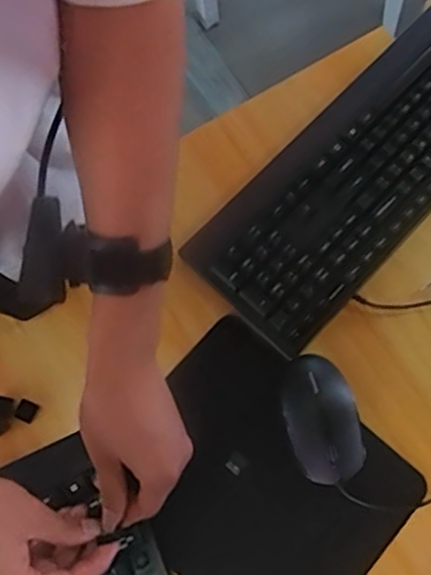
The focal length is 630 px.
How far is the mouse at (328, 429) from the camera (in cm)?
54.8
